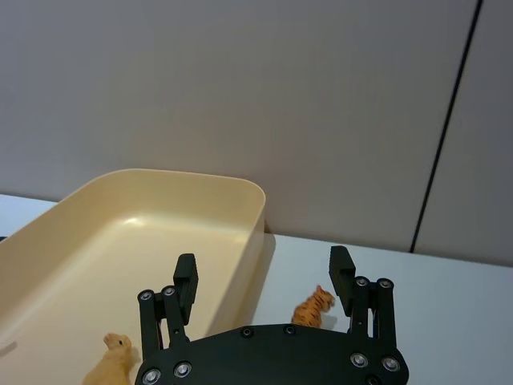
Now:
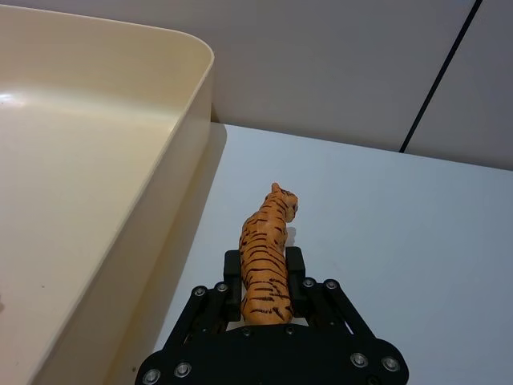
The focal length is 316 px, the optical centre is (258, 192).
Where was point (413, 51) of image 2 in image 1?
[403, 185]
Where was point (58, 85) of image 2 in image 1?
[166, 211]
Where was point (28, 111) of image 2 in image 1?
[147, 228]
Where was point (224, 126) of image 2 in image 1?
[274, 235]
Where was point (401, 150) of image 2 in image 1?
[411, 250]
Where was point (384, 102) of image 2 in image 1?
[390, 217]
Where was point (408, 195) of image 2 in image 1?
[414, 287]
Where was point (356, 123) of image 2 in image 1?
[372, 232]
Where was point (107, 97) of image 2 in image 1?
[196, 218]
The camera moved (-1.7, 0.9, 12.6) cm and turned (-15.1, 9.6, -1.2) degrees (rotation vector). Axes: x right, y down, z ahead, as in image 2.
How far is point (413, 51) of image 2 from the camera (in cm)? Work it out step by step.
In image 1: (403, 185)
Lens distortion: small
Without the rotation = (403, 185) rotated by (15.1, -9.6, 1.2) degrees = (348, 105)
Shift in x = 348 - 413 = -65 px
Pixels from centre = 348 - 258 = 90 px
Depth = (focal length * move right - pixels from centre * move ahead) / shift = (316 * (-1.7) - 90 * 12.6) / (-65) = (-537.2 - 1134) / (-65) = -1671.2 / (-65) = 25.7 cm
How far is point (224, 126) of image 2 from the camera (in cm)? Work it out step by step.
In image 1: (274, 235)
Lens distortion: small
Without the rotation = (274, 235) rotated by (15.1, -9.6, 1.2) degrees = (221, 151)
Shift in y = 151 - 126 = 25 px
Pixels from centre = 151 - 192 = -41 px
Depth = (focal length * move down - pixels from centre * move ahead) / shift = (316 * 0.9 - (-41) * 12.6) / 25 = (284.4 - (-516.6)) / 25 = 801 / 25 = 32.0 cm
